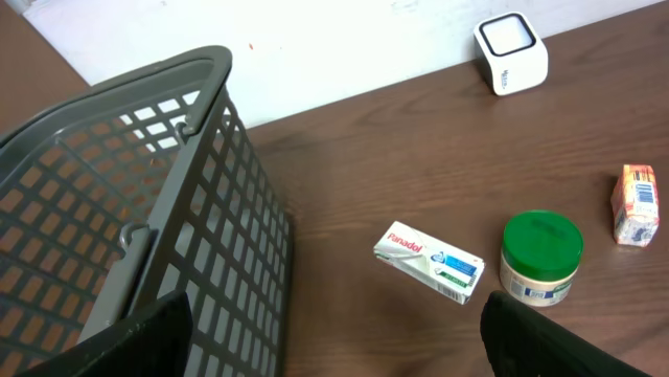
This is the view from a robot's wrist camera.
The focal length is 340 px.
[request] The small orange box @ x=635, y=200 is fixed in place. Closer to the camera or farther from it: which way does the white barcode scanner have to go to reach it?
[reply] Closer
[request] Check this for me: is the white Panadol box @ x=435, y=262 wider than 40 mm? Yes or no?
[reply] Yes
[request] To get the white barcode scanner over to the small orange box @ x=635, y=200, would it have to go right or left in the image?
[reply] Right
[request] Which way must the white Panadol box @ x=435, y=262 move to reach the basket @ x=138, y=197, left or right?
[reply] Left
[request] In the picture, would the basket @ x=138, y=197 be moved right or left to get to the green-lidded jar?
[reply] Right
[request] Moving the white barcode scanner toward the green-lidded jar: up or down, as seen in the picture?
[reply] Down
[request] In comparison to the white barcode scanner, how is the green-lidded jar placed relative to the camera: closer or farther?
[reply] Closer
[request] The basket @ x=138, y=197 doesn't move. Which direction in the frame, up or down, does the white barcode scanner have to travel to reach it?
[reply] Down
